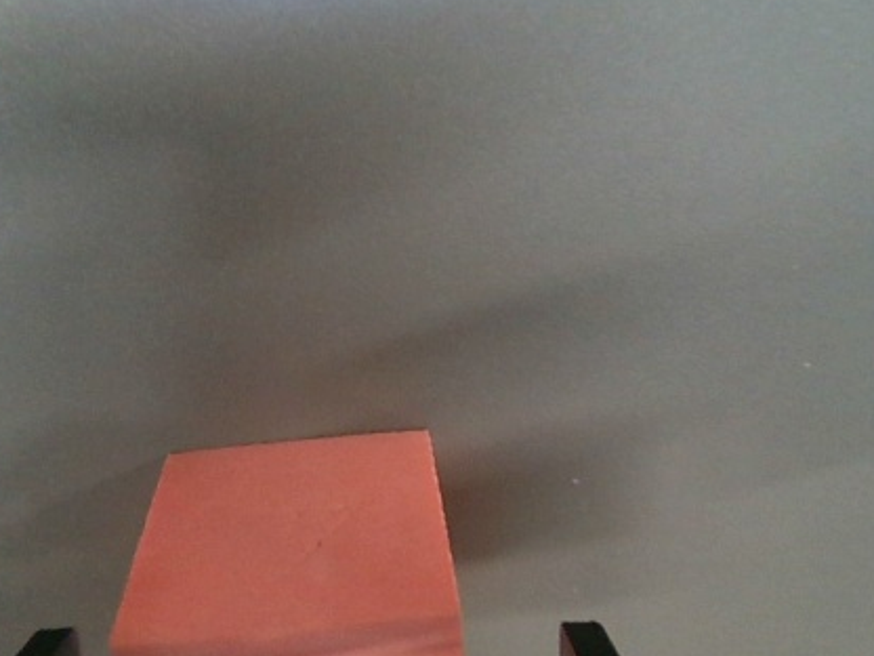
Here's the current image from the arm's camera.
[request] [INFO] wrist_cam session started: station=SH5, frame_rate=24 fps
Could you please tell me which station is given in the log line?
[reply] SH5
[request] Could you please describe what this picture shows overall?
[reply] A reddish-orange block with a flat, four-sided face sits at the bottom of the view, against a plain grey surface with soft shadows. Two dark tips, probably the gripper's fingers, show at the bottom edge on either side of it. Nothing else stands out apart from a few tiny pale specks on the surface.
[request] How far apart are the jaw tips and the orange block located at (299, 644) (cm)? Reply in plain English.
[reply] It measures 2.2 cm.
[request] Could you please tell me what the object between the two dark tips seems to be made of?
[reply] Possibly foam or painted wood
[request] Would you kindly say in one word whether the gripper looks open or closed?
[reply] Open
